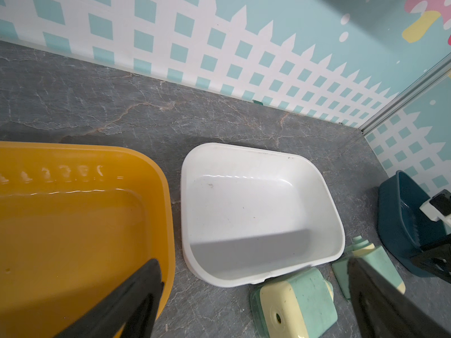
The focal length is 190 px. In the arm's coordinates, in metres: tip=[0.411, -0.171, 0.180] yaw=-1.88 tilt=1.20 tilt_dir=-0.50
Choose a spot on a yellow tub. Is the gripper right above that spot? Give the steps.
Yellow tub: at (75, 217)
Where the gripper would land: (184, 302)
Gap right in the image ≈ -0.130 m
Gap up in the image ≈ 0.065 m
Image right, in the arm's axes = (cos(yaw), sin(yaw)) = (cos(-1.88), sin(-1.88)) = (-0.304, -0.953)
Image up, in the arm's axes = (-sin(yaw), cos(yaw)) = (0.953, -0.304)
Move = gap right × image right + gap up × image up = -0.130 × (-0.304, -0.953) + 0.065 × (0.953, -0.304) = (0.101, 0.104) m
New position = tip + move = (0.411, -0.171) + (0.101, 0.104) = (0.512, -0.067) m
Length of the move = √(0.101² + 0.104²) = 0.145 m
Lined up (within 0.02 m)? 0.145 ≥ 0.02, so no
